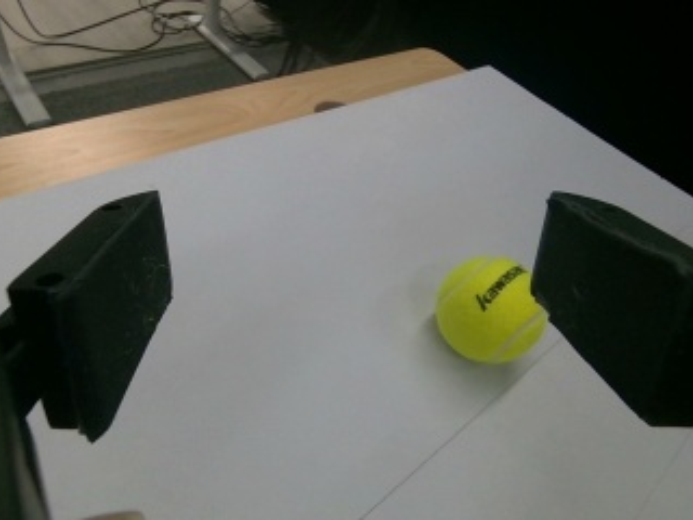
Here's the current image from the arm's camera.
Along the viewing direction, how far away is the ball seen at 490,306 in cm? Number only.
26.9
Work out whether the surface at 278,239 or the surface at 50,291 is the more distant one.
surface at 278,239
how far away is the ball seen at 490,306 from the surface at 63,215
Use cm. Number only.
28.9
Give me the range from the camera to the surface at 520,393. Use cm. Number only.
30.5
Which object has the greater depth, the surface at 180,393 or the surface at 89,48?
surface at 89,48
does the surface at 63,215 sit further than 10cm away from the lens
Yes
